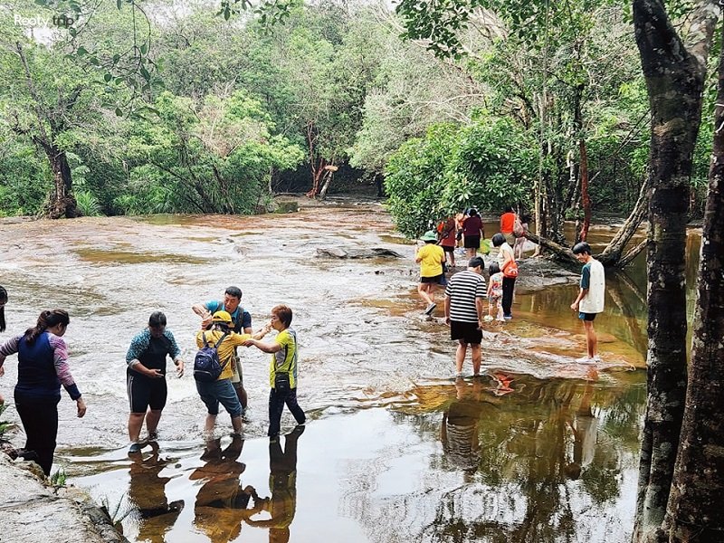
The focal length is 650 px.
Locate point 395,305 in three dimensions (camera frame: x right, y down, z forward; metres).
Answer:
(0.66, 0.68, 13.09)

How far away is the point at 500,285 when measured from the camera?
13609 mm

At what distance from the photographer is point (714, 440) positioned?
3535 mm

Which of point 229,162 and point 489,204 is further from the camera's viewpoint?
point 229,162

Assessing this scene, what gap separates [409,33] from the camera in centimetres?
673

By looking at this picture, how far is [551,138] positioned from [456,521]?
40.1 ft

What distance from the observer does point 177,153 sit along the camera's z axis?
3045 centimetres

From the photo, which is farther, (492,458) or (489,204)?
(489,204)

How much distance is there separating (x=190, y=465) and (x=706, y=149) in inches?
570

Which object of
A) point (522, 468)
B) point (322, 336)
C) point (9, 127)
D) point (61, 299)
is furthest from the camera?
point (9, 127)

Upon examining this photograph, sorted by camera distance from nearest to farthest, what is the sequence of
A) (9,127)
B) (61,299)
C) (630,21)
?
(630,21)
(61,299)
(9,127)

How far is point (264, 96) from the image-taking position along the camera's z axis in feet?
131

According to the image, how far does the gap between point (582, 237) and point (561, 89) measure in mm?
3707

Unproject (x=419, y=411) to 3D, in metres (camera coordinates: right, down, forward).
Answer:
(0.67, 1.64, 7.61)

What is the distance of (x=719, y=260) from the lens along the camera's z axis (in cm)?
347

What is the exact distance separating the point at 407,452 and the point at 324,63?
119 feet

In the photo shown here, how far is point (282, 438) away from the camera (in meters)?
6.80

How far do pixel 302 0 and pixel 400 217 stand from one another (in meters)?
11.2

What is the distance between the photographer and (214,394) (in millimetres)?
6523

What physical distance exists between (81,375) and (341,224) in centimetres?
2033

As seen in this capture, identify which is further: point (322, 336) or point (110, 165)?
point (110, 165)

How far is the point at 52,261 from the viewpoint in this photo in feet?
60.0

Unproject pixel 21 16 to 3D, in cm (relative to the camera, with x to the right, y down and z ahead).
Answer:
(-1240, -927, 2369)
